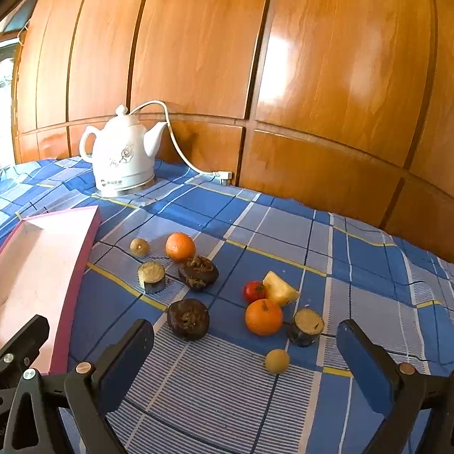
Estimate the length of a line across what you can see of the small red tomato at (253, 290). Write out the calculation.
Physical size: about 2.6 cm
Edge pixels: (243, 295), (264, 287)
Apparent size = sqrt((264 - 243)^2 + (295 - 287)^2) = 22 px
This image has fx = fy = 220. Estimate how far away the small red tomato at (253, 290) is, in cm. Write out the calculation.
Depth = focal length * physical size / apparent size = 220 * 2.6 / 22 = 26.0 cm
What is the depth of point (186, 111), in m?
0.472
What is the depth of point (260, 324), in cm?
21.3
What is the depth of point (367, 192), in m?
0.457
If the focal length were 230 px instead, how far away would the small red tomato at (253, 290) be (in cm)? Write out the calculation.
Depth = focal length * physical size / apparent size = 230 * 2.6 / 22 = 27.2 cm
